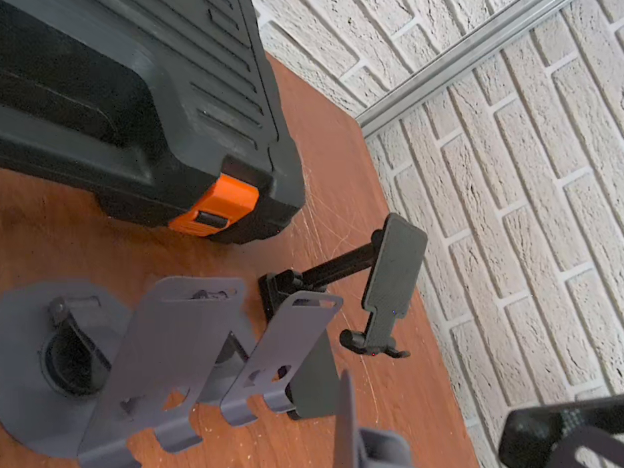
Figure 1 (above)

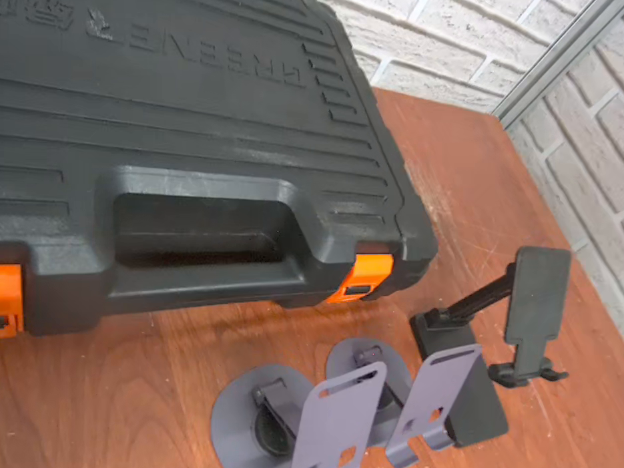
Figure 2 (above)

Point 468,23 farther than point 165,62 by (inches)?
11.5
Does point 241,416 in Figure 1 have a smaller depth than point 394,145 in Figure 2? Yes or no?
Yes.
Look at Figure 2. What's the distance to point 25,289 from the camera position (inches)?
8.5
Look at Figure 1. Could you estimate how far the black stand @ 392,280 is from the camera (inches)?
12.9
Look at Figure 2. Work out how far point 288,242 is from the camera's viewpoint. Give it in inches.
12.1
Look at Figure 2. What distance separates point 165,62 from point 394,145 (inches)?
7.2
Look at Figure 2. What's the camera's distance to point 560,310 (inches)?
13.1
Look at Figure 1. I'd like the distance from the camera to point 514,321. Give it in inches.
24.8
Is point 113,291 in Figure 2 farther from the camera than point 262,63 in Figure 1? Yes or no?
No.
